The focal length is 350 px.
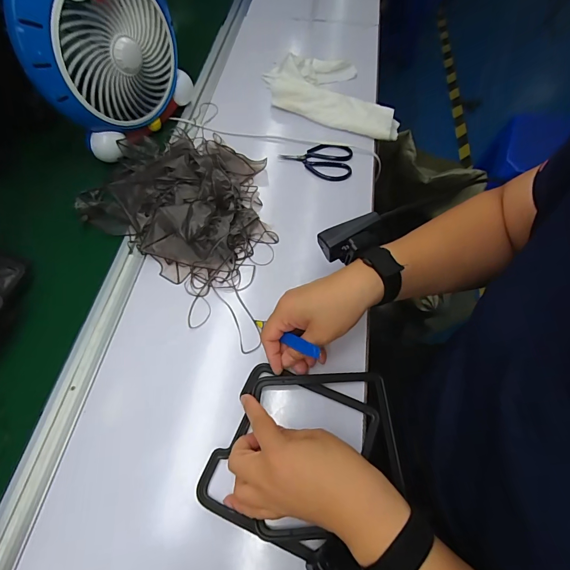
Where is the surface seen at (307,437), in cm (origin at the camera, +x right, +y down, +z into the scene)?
(2.0, 13.4, 30.5)

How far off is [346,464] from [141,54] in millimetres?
578

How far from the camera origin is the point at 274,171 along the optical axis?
553 mm

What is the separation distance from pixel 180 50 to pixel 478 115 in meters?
1.483

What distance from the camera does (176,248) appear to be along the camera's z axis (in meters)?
0.451

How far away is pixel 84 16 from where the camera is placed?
0.422 metres

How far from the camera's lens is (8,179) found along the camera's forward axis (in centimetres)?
57.7

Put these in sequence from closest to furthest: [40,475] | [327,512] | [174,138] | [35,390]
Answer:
[327,512] → [40,475] → [35,390] → [174,138]

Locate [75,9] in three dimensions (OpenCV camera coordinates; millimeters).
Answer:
(-250, -329, 413)

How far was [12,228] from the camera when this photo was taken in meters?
0.568

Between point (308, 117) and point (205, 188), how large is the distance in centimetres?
24.1

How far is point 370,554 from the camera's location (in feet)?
0.819

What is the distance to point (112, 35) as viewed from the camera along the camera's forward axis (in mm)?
455

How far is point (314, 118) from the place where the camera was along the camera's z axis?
58.9 cm

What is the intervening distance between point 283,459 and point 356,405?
0.392 feet

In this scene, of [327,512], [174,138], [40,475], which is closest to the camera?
[327,512]

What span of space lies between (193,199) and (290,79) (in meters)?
0.314

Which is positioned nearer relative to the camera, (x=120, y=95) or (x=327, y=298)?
(x=327, y=298)

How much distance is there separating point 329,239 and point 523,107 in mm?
2134

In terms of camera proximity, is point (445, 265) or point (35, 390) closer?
point (445, 265)

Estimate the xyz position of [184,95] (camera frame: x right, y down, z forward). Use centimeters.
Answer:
(-17.7, -33.3, 60.6)

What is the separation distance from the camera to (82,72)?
17.74 inches

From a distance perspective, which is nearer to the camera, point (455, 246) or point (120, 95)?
point (455, 246)
